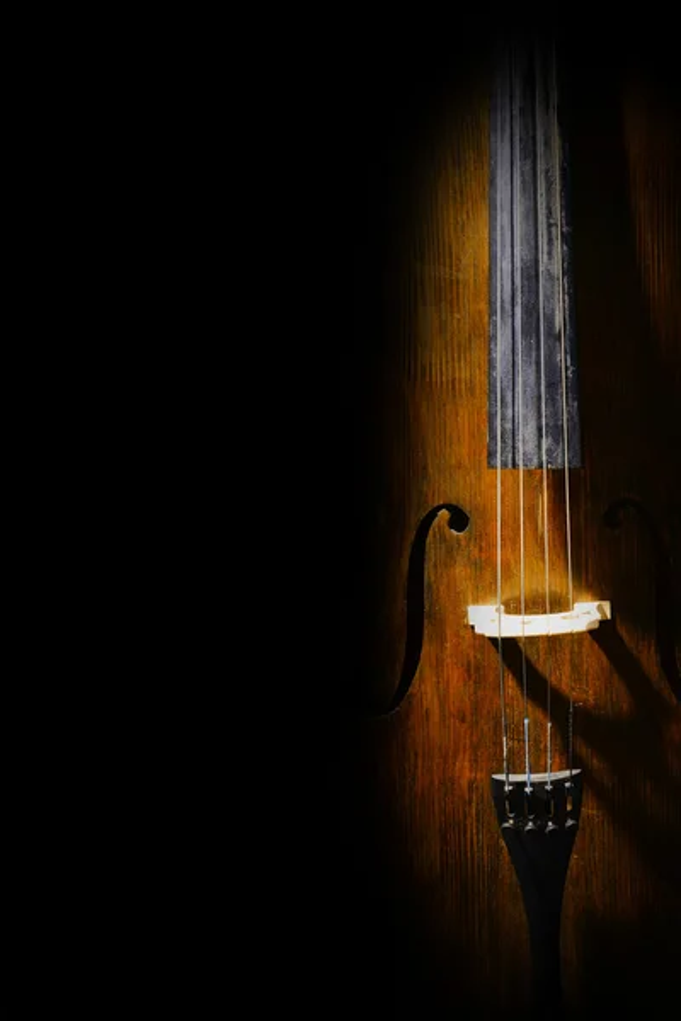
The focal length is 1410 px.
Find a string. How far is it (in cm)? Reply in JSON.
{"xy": [521, 455], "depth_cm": 94.3}
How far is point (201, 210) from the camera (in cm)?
100.7
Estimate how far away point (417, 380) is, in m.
0.973
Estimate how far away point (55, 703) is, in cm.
103.5
